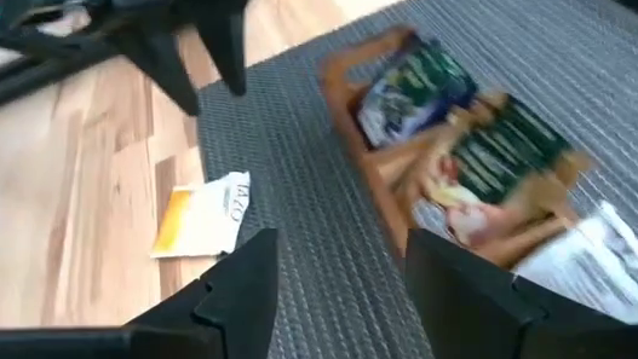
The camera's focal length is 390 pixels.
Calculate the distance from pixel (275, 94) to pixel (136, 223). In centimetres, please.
~16.4 cm
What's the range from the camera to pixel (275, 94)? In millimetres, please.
~360 mm
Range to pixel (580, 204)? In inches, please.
~9.0 in
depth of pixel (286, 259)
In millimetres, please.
~262 mm
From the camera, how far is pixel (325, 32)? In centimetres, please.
~39.5 cm
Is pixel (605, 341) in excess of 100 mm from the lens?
no
